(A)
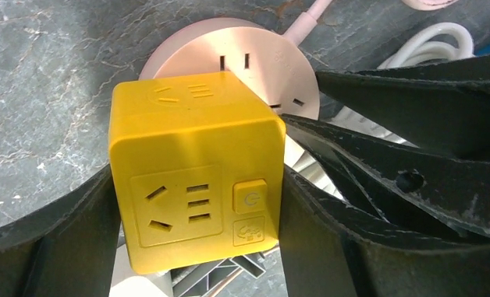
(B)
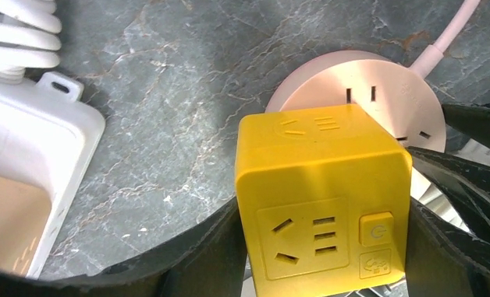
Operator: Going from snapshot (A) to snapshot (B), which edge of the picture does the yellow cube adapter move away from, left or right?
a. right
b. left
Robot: b. left
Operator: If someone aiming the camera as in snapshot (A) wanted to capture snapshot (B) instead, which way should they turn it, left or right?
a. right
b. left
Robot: b. left
